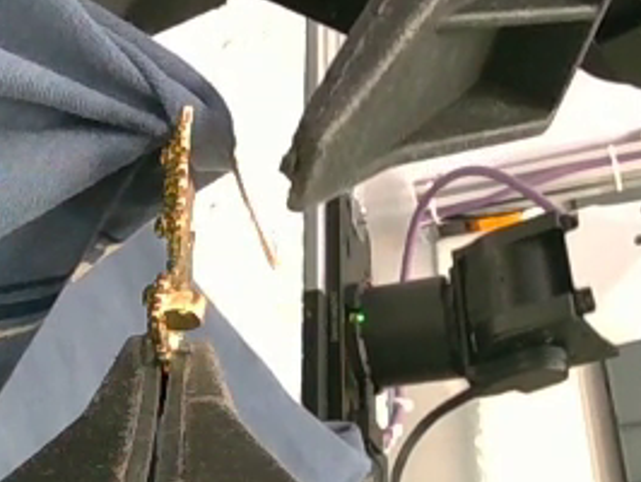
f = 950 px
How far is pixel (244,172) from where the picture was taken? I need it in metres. 0.463 metres
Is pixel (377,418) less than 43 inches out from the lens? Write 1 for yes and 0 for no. 1
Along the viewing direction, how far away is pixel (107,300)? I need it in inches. 11.8 inches
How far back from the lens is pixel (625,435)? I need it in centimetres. 204.8 centimetres
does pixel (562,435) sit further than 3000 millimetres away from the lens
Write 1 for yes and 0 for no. 0
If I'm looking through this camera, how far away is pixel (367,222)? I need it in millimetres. 703 millimetres
